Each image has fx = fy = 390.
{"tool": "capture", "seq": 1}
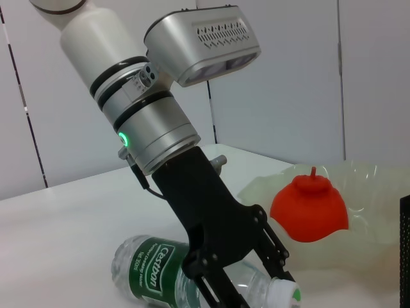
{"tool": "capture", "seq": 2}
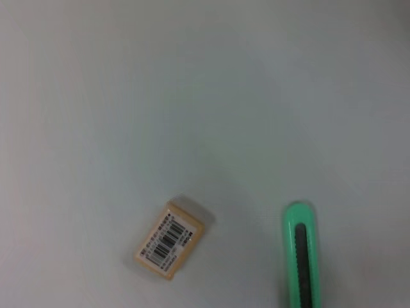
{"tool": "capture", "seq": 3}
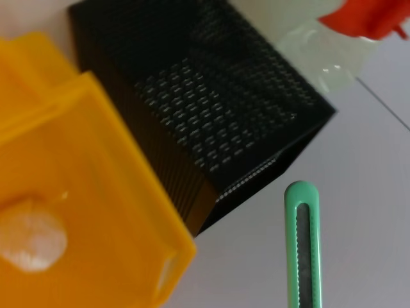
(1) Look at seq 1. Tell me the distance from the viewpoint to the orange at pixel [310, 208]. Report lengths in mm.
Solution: 439
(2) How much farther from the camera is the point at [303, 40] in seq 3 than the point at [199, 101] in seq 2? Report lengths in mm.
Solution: 191
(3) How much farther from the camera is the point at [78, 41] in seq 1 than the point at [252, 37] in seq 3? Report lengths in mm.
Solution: 104
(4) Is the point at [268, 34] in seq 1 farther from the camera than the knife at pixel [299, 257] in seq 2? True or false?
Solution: true
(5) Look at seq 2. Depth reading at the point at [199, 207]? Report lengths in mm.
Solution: 201
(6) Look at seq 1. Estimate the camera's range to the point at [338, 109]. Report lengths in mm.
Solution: 619
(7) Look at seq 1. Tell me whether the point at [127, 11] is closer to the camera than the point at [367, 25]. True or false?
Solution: false
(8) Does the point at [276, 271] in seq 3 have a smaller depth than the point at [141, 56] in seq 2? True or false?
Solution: false
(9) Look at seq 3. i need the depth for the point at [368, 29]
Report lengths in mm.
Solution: 309
